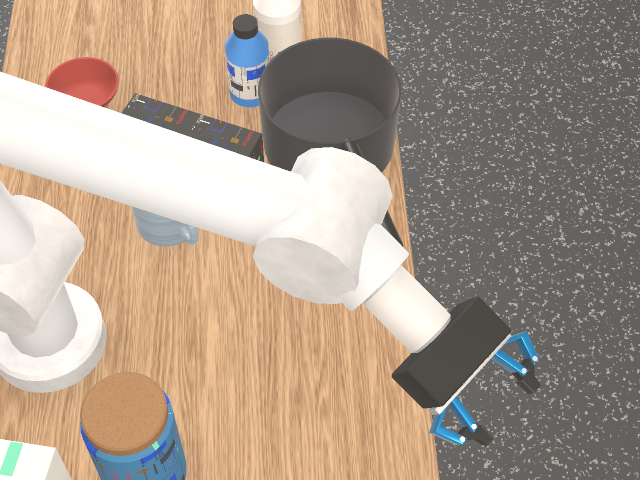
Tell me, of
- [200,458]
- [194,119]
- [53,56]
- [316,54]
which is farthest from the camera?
[53,56]

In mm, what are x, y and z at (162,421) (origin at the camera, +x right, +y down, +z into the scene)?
(-141, 162, 935)

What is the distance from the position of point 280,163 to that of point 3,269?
15.77 inches

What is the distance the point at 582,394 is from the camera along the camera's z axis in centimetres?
215.1

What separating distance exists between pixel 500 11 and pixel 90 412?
212.2cm

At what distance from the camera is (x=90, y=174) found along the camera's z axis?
848mm

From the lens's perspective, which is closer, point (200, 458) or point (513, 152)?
point (200, 458)

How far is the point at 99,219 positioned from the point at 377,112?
14.76 inches

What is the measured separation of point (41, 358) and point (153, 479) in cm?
20.7

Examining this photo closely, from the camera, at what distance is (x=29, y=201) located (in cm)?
100.8

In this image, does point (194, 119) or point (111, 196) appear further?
point (194, 119)

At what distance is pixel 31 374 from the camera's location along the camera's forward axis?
1088 millimetres

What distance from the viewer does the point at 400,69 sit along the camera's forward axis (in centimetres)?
267.3

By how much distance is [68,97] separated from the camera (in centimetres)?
85.6

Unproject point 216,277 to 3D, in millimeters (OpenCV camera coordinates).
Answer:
(-119, 43, 1199)

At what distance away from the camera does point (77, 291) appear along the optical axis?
1146 mm

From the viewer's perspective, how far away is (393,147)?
1290 millimetres
